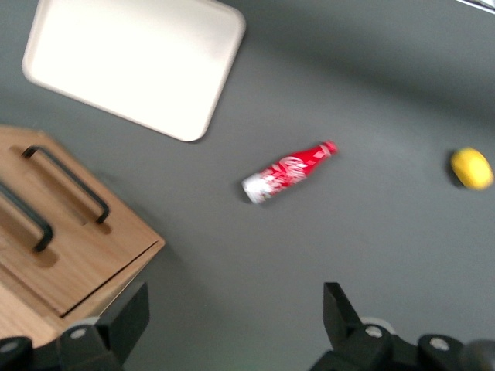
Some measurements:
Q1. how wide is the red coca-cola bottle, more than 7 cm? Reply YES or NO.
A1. NO

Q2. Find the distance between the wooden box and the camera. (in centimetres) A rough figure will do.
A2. 40

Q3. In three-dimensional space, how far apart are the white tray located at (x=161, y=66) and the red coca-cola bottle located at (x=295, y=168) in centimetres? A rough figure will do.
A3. 33

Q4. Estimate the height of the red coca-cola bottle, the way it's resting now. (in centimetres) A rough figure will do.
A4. 4

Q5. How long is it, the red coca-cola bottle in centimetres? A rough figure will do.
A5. 20

